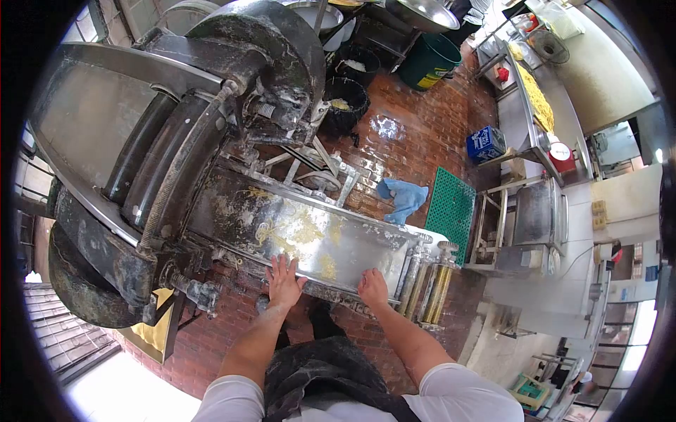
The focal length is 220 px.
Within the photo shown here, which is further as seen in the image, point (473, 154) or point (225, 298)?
point (473, 154)

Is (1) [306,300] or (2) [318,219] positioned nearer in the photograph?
(2) [318,219]

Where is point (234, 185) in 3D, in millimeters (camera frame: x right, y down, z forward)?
(-443, -103, 762)

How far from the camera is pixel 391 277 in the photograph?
79.1 centimetres

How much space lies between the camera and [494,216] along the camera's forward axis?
6.039 ft

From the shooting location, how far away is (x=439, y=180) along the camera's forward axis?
1.780m

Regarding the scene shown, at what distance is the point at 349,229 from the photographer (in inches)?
31.44

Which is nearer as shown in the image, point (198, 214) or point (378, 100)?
point (198, 214)

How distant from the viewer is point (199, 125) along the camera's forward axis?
0.220 metres

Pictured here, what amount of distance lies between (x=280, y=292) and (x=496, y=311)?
2.046m

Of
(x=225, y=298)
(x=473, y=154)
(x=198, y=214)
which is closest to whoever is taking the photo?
(x=198, y=214)

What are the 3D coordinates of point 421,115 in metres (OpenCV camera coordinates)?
(0.719, -0.945, 1.888)

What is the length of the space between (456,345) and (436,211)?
1.328 metres

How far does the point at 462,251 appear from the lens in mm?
1750

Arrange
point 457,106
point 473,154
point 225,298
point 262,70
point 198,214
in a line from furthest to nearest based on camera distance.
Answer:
point 457,106, point 473,154, point 225,298, point 198,214, point 262,70

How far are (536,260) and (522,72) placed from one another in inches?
83.77

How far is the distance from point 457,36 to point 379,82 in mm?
1046

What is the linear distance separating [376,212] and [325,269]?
0.834 m

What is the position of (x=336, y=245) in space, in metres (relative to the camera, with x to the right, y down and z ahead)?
(-0.043, 0.125, 0.796)

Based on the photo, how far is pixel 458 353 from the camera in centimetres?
162.7

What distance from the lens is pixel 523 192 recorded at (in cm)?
137.5

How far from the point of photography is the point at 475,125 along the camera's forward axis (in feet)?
7.019

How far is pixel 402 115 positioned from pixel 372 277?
5.299 ft
